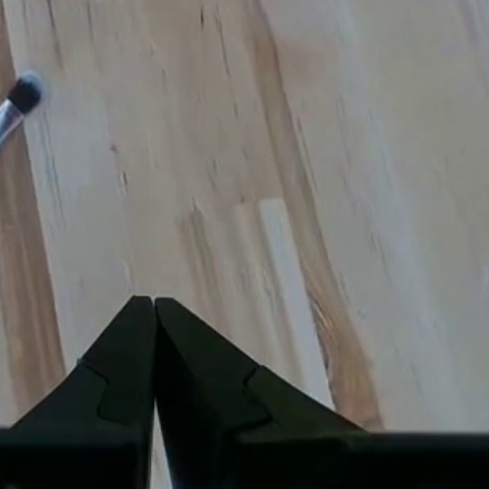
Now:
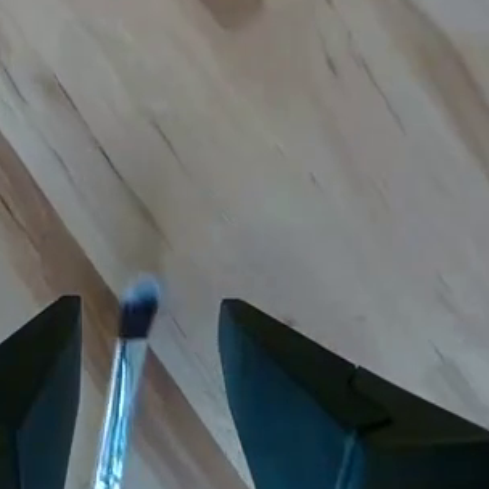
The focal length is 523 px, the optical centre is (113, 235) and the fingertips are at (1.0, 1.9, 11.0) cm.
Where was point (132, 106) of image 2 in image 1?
out of view
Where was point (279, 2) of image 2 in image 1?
out of view
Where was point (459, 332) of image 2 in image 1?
[211, 200]
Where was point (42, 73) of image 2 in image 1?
out of view
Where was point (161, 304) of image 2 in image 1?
[43, 103]
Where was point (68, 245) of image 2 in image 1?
[4, 49]
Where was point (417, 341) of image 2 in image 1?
[183, 191]
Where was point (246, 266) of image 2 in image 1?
[103, 102]
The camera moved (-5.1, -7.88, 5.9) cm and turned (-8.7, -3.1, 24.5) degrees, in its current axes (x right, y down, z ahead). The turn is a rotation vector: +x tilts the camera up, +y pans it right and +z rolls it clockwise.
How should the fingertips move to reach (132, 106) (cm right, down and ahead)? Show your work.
Same point in image 1: out of view, so can't triangulate
Estimated depth ≈ 12.5 cm
Right of the camera = (x - centre x) * depth / focal length = (132 - 113) * 12.5 / 523 = 0.5 cm
Down from the camera = (y - centre y) * depth / focal length = (106 - 235) * 12.5 / 523 = -3.1 cm
From the fingertips = (right, down, depth) - fingertips = (0.5, -3.1, 12.5) - (1.0, 1.9, 11.0) = (-0.5, -5.0, 1.5) cm
Between the fingers? no
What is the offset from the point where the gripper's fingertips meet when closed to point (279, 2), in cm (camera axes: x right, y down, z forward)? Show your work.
Same point in image 1: out of view, so can't triangulate
Estimated depth ≈ 12.3 cm
Right of the camera = (x - centre x) * depth / focal length = (279 - 113) * 12.3 / 523 = 3.9 cm
Down from the camera = (y - centre y) * depth / focal length = (2 - 235) * 12.3 / 523 = -5.5 cm
From the fingertips = (right, down, depth) - fingertips = (3.9, -5.5, 12.3) - (1.0, 1.9, 11.0) = (2.9, -7.4, 1.3) cm
Between the fingers? no
